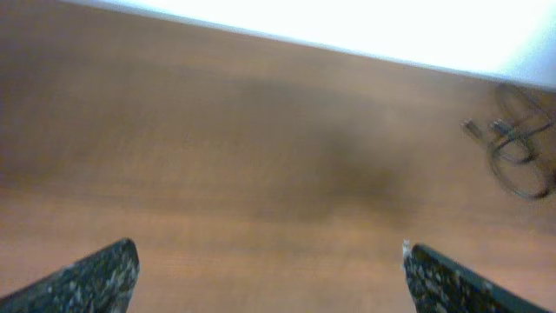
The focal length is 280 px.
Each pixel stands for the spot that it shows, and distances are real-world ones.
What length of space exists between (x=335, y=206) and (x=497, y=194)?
1.048ft

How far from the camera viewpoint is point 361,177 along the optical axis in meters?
0.460

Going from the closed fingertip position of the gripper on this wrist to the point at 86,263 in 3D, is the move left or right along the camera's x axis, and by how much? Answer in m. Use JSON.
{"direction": "left", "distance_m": 0.049}

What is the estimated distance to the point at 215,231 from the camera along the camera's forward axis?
36.7cm

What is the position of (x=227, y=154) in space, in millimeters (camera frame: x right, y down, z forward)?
(-78, -5, 430)

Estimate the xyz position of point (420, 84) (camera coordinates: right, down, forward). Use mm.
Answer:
(317, -161, 625)

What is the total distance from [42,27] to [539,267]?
91.5cm

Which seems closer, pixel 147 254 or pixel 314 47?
pixel 147 254

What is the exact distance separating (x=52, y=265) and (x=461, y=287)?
1.289 feet

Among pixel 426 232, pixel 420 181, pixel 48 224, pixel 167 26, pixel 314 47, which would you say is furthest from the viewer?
pixel 314 47

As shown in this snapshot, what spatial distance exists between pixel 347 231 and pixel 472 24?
55.6 centimetres

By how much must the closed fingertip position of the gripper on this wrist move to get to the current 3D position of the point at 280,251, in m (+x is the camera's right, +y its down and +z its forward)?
(0.003, 0.091, 0.277)

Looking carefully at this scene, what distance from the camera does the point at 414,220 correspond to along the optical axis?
440 mm

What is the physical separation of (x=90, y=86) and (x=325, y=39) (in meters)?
0.475

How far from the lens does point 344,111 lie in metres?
0.531

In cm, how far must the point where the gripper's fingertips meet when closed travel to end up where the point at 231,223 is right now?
29.3

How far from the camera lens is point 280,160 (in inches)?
17.49

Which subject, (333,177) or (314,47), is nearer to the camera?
(333,177)

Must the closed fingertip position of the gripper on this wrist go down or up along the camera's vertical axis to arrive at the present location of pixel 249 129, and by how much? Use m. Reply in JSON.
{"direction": "up", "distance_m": 0.080}

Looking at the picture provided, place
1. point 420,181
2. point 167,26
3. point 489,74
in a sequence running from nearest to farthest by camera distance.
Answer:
point 420,181 → point 167,26 → point 489,74

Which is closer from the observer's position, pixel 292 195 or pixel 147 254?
pixel 147 254

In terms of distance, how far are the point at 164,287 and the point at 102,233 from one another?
0.101 metres

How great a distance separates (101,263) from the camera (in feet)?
0.245

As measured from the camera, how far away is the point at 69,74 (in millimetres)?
445

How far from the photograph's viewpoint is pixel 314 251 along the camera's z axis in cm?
38.2

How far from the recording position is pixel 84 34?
1.626ft

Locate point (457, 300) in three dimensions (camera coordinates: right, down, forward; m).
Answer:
(0.047, 0.037, 0.073)
